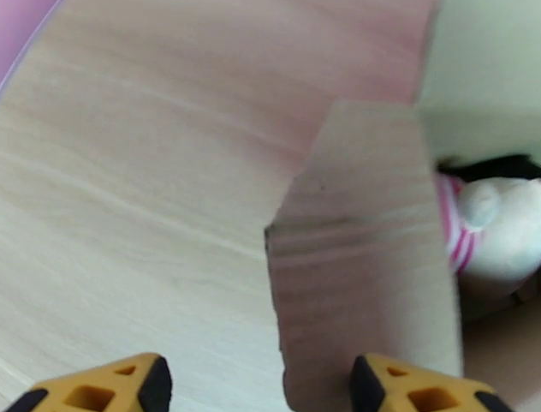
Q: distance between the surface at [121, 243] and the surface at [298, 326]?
About 19.6cm
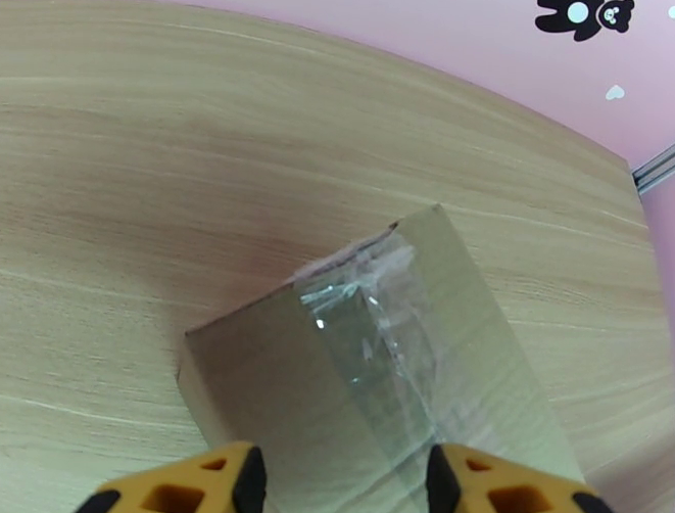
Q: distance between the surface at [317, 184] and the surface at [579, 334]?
About 34.7cm
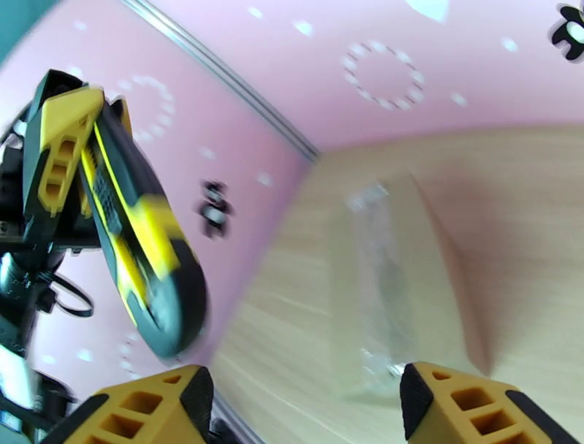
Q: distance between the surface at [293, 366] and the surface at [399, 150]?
About 49.6cm
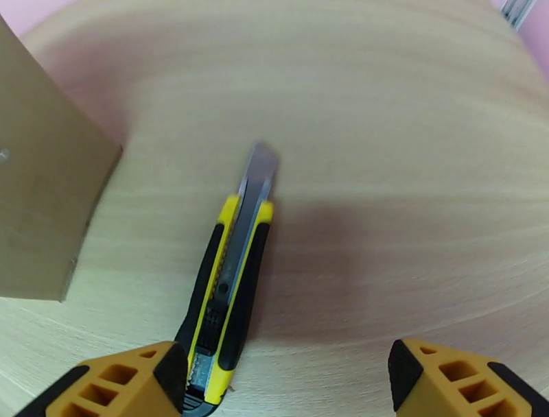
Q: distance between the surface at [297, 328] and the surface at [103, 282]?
About 13.7cm
